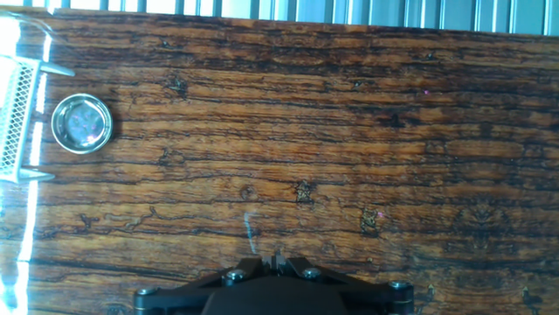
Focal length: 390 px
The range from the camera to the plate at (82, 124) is 434 mm.
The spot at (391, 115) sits 451 mm from the camera.
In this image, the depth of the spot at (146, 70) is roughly 442 mm.
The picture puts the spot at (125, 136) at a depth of 441 mm.
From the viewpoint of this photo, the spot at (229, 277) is 130 mm away.
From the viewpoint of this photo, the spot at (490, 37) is 455 mm away.
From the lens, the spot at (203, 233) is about 445 mm away.
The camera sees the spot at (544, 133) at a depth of 456 mm.
